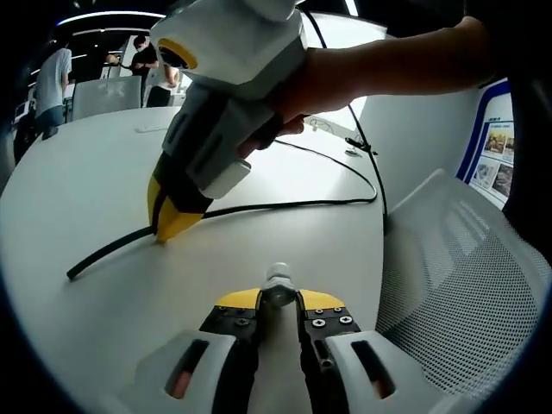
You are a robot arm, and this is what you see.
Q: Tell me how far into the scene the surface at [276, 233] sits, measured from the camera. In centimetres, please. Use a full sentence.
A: Seen from the camera, the surface at [276, 233] lies at a depth of 18.8 centimetres.
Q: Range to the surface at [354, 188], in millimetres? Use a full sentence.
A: The range from the camera to the surface at [354, 188] is 407 millimetres.
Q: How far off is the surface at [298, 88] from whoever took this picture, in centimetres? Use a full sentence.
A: The camera is separated from the surface at [298, 88] by 8.8 centimetres.
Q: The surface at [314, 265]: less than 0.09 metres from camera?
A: no
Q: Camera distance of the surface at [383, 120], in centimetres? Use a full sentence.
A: In this image, the depth of the surface at [383, 120] is roughly 180.3 centimetres.
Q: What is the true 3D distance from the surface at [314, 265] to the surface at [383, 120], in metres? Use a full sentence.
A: Going straight from the surface at [314, 265] to the surface at [383, 120] covers 2.372 metres.
